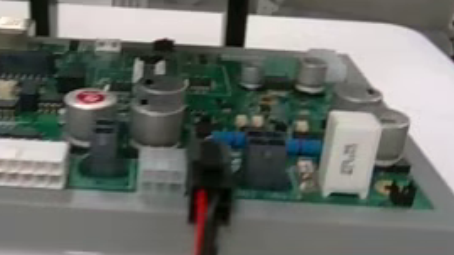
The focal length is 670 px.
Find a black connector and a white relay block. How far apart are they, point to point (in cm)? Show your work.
Black connector: at (210, 168), depth ≈ 19.4 cm
White relay block: at (351, 146), depth ≈ 19.9 cm
Offset across the image ≈ 4.3 cm
Depth offset = 19.9 − 19.4 = 0.5 cm
Distance = √(offset across the image² + depth offset²) = √(4.3² + 0.5²) = 4.3 cm
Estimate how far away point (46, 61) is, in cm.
27.9
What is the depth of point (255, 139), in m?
0.214
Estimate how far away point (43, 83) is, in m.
0.271
